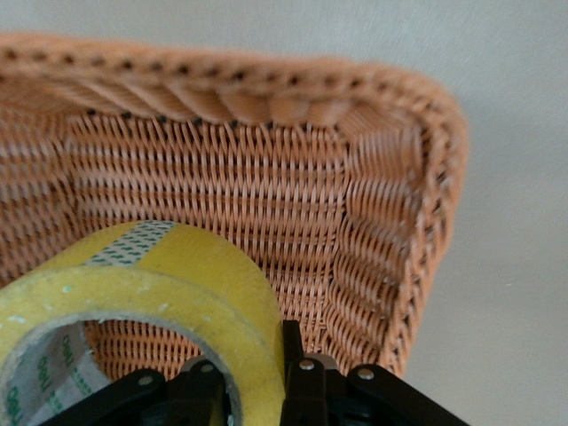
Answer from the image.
The point at (297, 102) lies at roughly 15.1 cm from the camera.
The point at (329, 396) lies at roughly 10.7 cm from the camera.
The point at (463, 74) lies at roughly 18.0 cm from the camera.
The point at (67, 350) lies at roughly 14.7 cm from the camera.
The point at (35, 23) lies at roughly 18.0 cm from the camera.
The point at (475, 239) lies at roughly 21.5 cm from the camera.
Measured in 3D, the distance from the point at (107, 168) to the point at (67, 350) is 10.6 cm.
